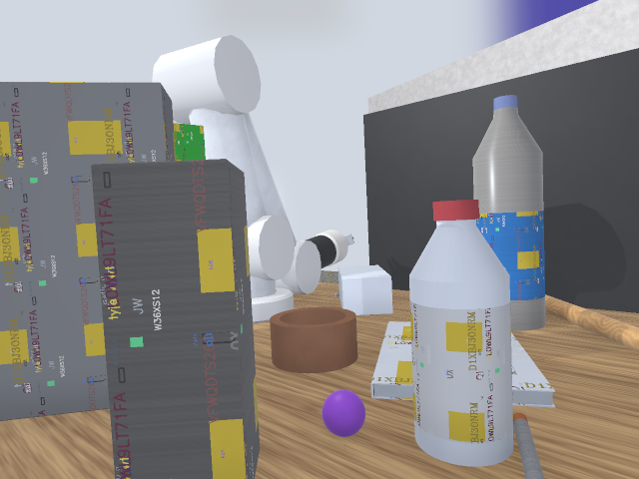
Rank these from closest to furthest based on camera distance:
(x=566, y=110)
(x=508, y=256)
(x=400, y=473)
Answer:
(x=400, y=473)
(x=508, y=256)
(x=566, y=110)

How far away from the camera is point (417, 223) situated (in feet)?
3.66

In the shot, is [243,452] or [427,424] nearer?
[243,452]

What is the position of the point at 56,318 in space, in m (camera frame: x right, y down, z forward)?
(-0.227, 0.069, 0.371)

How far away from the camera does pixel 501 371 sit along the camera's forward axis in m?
0.27

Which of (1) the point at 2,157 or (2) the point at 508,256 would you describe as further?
(2) the point at 508,256

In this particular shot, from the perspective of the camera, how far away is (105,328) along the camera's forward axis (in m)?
0.23

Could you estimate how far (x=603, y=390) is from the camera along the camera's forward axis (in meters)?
0.37

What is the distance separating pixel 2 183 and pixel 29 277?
0.08 m

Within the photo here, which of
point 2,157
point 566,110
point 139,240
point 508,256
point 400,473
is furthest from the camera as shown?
point 566,110

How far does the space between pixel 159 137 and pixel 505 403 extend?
1.121 feet

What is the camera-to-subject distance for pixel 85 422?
0.36m

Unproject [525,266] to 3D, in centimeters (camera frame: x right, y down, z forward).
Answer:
(26.7, 3.6, 55.6)

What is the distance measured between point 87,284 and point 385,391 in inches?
10.91

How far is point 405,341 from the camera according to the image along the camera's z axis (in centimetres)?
49.2

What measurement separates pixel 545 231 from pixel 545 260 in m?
0.06

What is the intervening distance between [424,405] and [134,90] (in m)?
0.34

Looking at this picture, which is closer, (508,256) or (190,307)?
(190,307)

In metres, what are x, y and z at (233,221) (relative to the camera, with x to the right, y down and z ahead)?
(-0.047, -0.010, 0.235)

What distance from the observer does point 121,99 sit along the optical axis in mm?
372

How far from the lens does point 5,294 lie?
1.193 ft

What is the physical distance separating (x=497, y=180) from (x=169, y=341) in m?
0.47

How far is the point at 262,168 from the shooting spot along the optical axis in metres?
0.72
